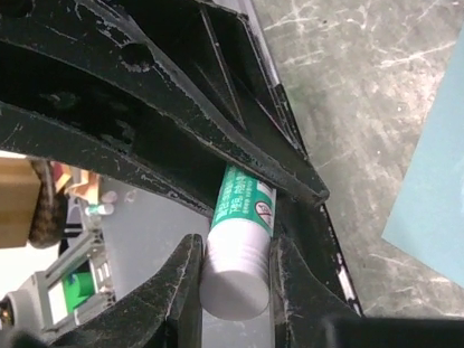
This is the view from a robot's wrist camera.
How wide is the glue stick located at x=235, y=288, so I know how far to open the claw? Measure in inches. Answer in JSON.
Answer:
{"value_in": 0.7}
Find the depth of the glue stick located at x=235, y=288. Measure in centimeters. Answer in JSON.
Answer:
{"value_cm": 13.1}
